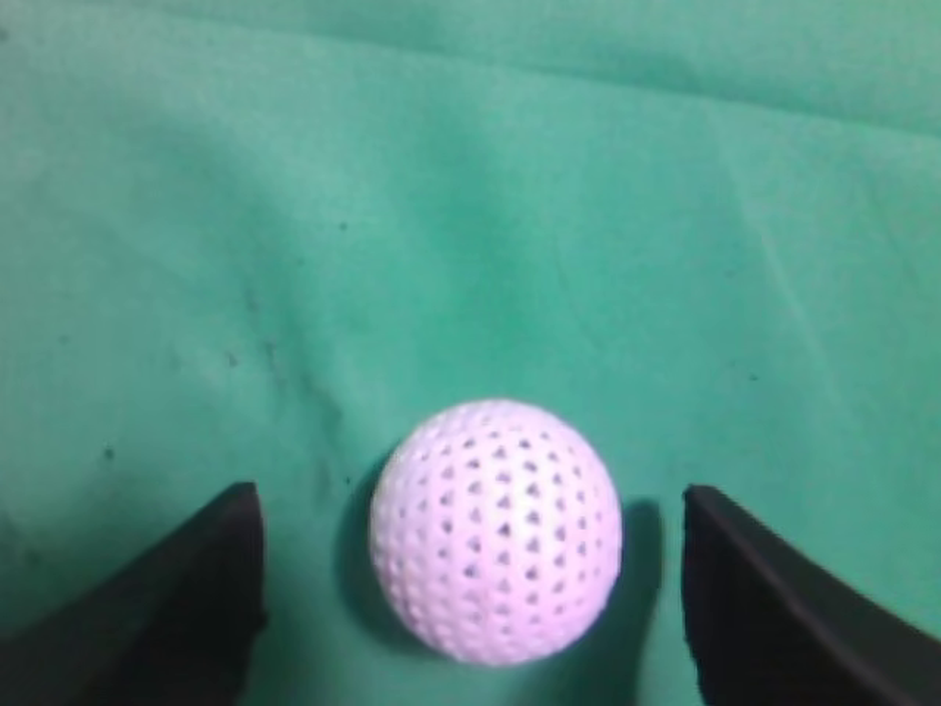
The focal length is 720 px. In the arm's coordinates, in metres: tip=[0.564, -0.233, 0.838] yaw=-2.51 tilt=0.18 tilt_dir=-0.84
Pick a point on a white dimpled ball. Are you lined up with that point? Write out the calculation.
White dimpled ball: pixel (496, 531)
Going straight down, the gripper lands at: (466, 477)
Gap right in the image ≈ 0.004 m
Gap up in the image ≈ 0.002 m
Image right, in the arm's axes = (cos(yaw), sin(yaw)) = (cos(-2.51), sin(-2.51)) = (-0.807, -0.590)
Image up, in the arm's axes = (-sin(yaw), cos(yaw)) = (0.590, -0.807)
Move = gap right × image right + gap up × image up = 0.004 × (-0.807, -0.590) + 0.002 × (0.590, -0.807) = (-0.002, -0.004) m
Target = tip + move = (0.564, -0.233) + (-0.002, -0.004) = (0.562, -0.237) m
Length of the move = √((-0.002)² + (-0.004)²) = 0.004 m
Lined up (within 0.02 m)? 0.004 < 0.02, so yes
